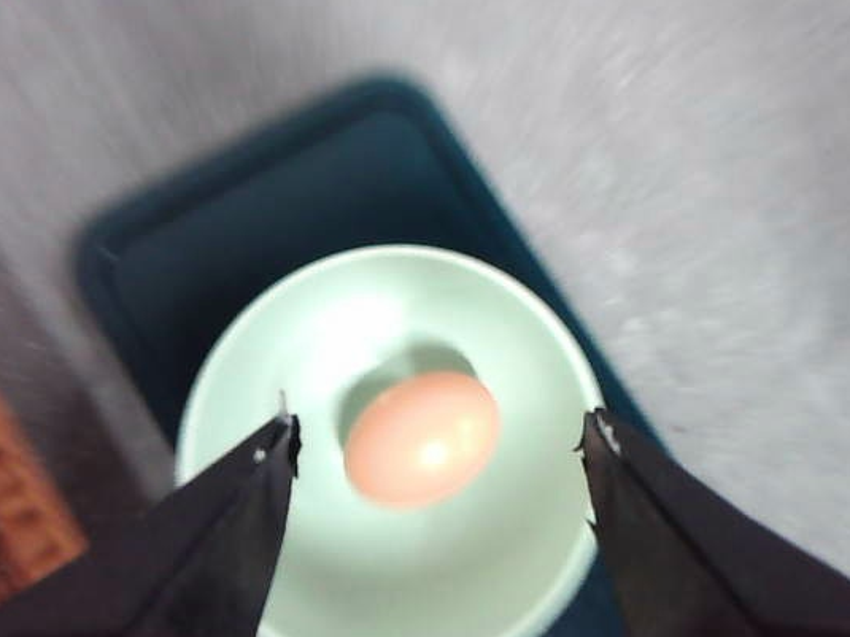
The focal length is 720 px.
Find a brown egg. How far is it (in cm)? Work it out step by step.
Position in the image: (421, 442)
Edge pixels: (366, 496), (480, 383)
Apparent size = √((480 − 366)² + (496 − 383)²) = 161 px
Actual size ≈ 5.9 cm
Depth = focal length × actual size / apparent size = 720 × 5.9 / 161 = 26.4 cm
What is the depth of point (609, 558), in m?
0.113
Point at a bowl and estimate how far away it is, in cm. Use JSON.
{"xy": [485, 563], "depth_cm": 26.2}
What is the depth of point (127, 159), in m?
0.303
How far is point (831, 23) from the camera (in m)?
0.368
